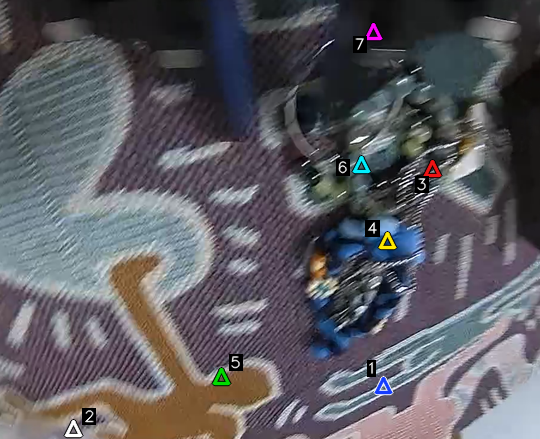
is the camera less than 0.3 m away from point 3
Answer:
yes
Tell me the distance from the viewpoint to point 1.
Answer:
Estimated at 0.253 m.
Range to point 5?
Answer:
0.196 m or so.
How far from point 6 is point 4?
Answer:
About 0.035 m, straight-line.
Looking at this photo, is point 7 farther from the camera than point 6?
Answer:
no
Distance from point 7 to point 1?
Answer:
Best guess: 0.254 m.
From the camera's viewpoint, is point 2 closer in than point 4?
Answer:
no
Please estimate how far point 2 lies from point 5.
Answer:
About 0.111 m.
